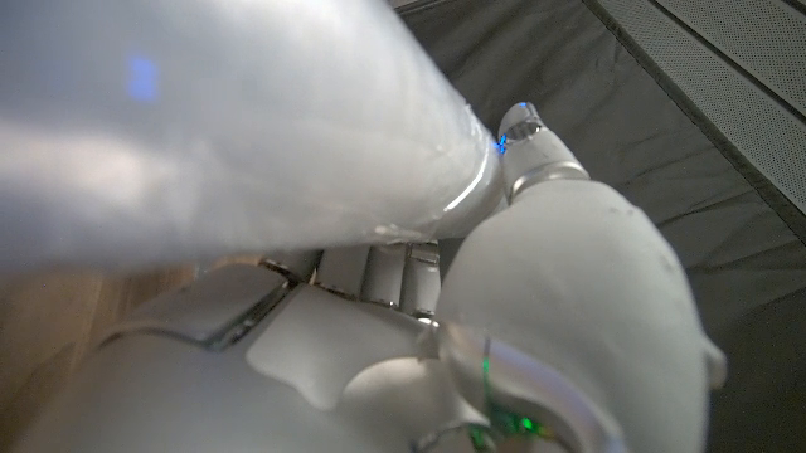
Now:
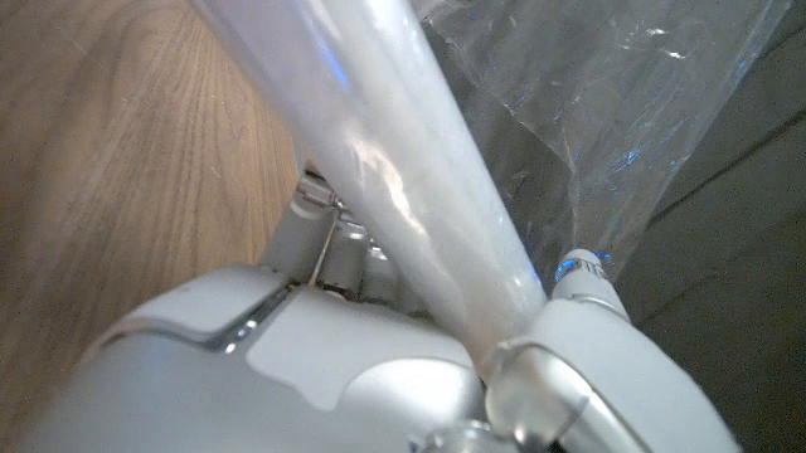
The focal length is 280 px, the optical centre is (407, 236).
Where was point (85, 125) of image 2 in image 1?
out of view
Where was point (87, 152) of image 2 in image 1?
out of view
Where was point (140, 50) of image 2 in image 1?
out of view
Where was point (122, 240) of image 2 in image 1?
out of view
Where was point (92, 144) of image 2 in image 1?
out of view
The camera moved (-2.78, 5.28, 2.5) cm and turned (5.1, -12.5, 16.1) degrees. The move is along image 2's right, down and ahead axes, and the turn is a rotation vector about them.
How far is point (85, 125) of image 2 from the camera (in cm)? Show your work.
Match in image 1: out of view, so can't triangulate
Estimated depth ≈ 13.1 cm
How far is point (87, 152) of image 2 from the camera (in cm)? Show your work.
Match in image 1: out of view, so can't triangulate
Estimated depth ≈ 12.5 cm
